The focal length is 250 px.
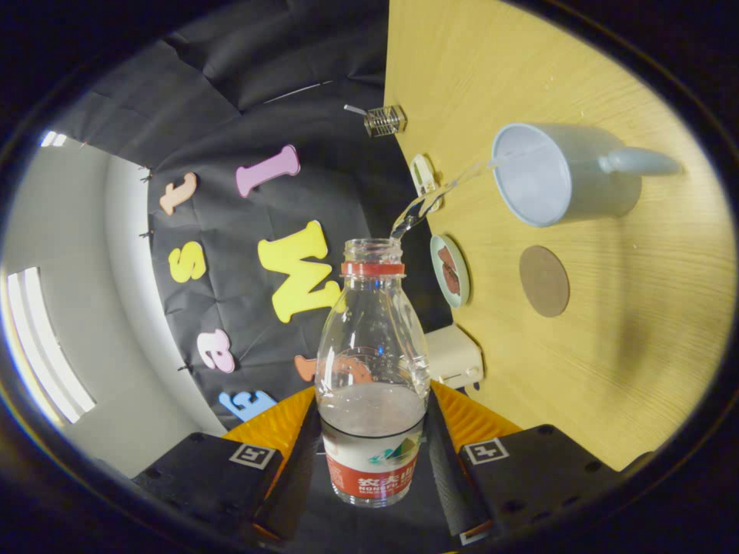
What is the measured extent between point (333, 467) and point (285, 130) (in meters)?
1.14

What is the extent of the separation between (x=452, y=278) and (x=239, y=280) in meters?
0.81

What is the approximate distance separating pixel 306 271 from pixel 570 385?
32.92 inches

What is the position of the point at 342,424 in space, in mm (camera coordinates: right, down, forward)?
(-13, 77, 96)

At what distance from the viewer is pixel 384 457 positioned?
3.66 inches

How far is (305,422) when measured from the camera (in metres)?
0.09

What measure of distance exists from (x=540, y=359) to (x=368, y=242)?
0.32 meters

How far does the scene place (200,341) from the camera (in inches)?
39.49

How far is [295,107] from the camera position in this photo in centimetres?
80.2

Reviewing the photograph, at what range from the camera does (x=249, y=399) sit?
998mm

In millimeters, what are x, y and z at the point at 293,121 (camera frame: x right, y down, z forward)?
(-310, -742, 814)

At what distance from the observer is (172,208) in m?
0.92

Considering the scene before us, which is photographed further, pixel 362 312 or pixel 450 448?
pixel 362 312

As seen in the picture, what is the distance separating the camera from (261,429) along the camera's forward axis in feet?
0.27

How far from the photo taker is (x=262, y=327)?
0.94 meters

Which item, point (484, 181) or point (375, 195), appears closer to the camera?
point (484, 181)

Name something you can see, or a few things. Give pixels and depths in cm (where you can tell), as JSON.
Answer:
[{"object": "wooden table", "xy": [624, 331]}, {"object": "clear plastic bottle", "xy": [373, 362]}, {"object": "pale blue cup", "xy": [554, 177]}, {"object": "black cloth wall", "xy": [239, 231], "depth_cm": 90.6}, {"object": "white box", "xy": [454, 355], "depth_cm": 52.5}, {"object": "round brown coaster", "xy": [544, 281], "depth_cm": 23.7}]
